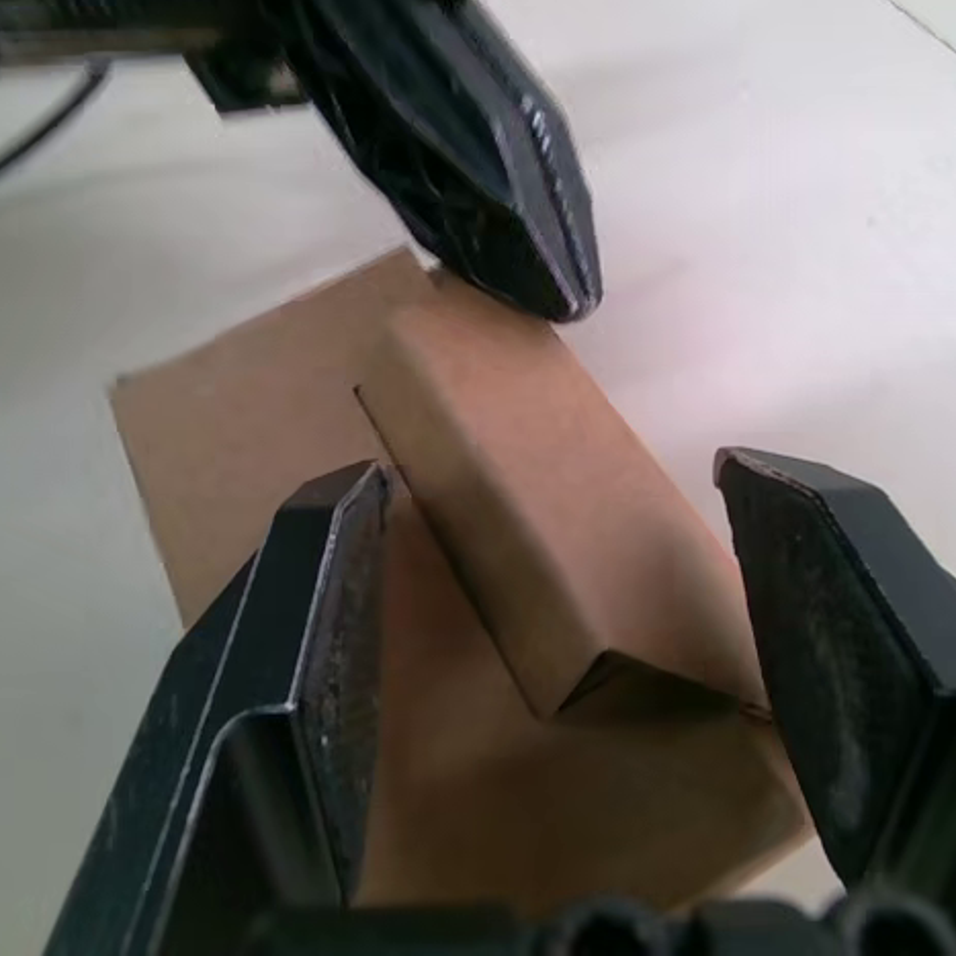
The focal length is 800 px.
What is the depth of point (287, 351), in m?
0.117
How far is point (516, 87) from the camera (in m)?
0.123
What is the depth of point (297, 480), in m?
0.108
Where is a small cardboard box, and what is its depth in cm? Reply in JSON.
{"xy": [647, 793], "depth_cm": 8.5}
